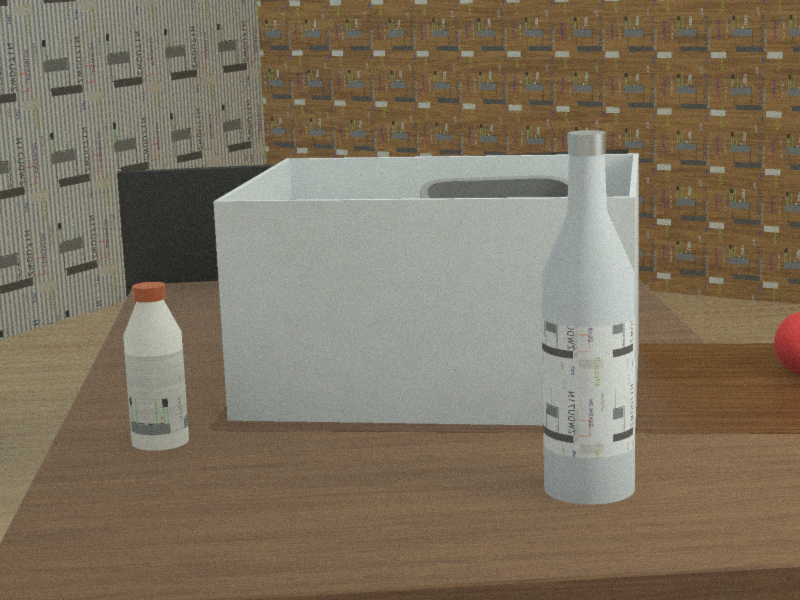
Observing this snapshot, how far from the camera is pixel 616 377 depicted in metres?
1.225

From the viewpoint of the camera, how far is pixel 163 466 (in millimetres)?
1376

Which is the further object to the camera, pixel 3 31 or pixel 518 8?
pixel 518 8

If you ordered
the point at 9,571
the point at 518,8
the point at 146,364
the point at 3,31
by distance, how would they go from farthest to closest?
the point at 518,8 > the point at 3,31 > the point at 146,364 > the point at 9,571

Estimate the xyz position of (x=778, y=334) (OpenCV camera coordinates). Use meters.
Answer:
(0.394, 0.036, 1.579)

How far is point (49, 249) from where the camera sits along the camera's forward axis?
4.810m

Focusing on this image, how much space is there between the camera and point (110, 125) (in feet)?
16.387

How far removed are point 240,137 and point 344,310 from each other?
4203 millimetres

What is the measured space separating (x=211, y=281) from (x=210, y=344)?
363mm

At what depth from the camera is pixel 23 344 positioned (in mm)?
4593

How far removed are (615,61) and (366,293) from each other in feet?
11.802

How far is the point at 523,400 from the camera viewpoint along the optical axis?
145.1 cm

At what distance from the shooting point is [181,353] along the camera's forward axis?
1424 millimetres

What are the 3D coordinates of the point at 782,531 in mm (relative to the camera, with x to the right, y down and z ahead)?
(296, 179, 1173)

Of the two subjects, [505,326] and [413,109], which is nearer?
[505,326]

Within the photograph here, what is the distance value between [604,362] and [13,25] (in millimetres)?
3740

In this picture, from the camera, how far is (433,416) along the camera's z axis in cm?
146.9

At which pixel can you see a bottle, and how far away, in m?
(588,342), 1.214 m
